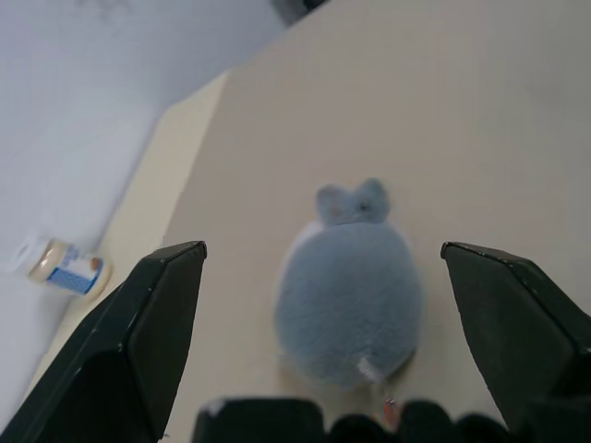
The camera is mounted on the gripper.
Need to know the nearer one: point (144, 133) or the small grey plush mouse @ (349, 287). Answer in a sentence.
Between point (144, 133) and the small grey plush mouse @ (349, 287), the one closer to the camera is the small grey plush mouse @ (349, 287).
Need to know the nearer one: point (67, 271) or point (153, 313). Answer in a sentence.
Between point (67, 271) and point (153, 313), the one closer to the camera is point (153, 313).
Need to know the nearer one: point (103, 314) or point (358, 256). Answer in a sentence.
Between point (103, 314) and point (358, 256), the one closer to the camera is point (103, 314).
Need to know the nearer one: point (70, 315) or point (344, 256). Answer in a sentence.
Between point (70, 315) and point (344, 256), the one closer to the camera is point (344, 256).
Determine the distance from point (103, 314) to the small grey plush mouse @ (349, 287). Measure in inches. Answer in a sentence.
Measured point to point, point (103, 314) and the small grey plush mouse @ (349, 287) are 4.3 inches apart.
